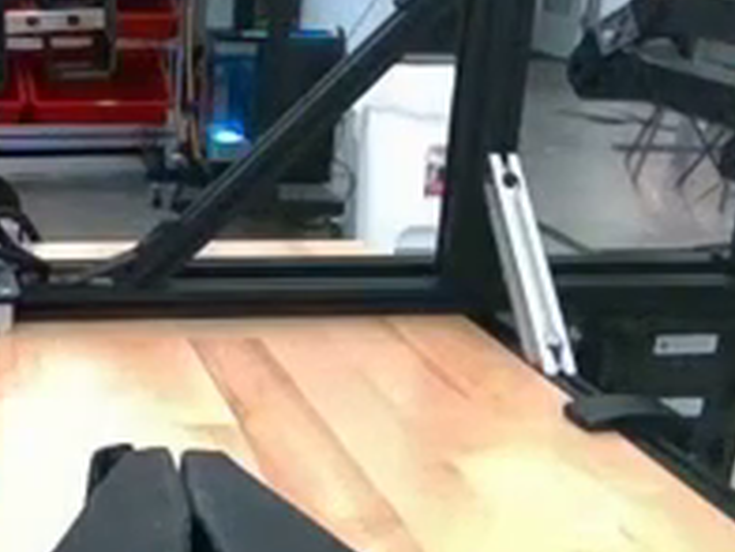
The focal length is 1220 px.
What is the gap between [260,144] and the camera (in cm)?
78.7

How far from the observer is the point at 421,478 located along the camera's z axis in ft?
1.940

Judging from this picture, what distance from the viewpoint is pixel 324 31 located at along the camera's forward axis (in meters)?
4.070

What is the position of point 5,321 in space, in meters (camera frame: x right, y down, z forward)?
(-0.221, 0.027, 0.719)

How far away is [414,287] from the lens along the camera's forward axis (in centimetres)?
83.7

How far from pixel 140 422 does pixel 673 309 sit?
0.423 metres

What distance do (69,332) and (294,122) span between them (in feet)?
0.646

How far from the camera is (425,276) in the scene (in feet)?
2.806

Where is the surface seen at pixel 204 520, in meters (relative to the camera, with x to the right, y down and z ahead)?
(-0.012, 0.018, 0.088)

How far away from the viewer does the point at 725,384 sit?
91.7 cm

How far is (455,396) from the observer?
700 mm

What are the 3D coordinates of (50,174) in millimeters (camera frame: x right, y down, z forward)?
(-1175, -380, 4403)

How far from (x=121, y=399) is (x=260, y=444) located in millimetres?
85

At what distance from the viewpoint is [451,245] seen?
0.834 metres

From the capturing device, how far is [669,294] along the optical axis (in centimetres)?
88.9
